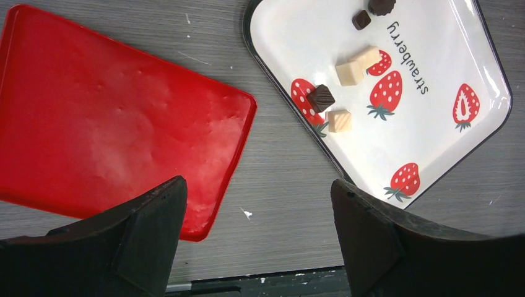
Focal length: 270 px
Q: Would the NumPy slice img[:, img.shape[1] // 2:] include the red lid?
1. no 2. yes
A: 1
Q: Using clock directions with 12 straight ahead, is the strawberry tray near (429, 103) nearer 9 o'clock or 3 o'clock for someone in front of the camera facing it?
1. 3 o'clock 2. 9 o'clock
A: 2
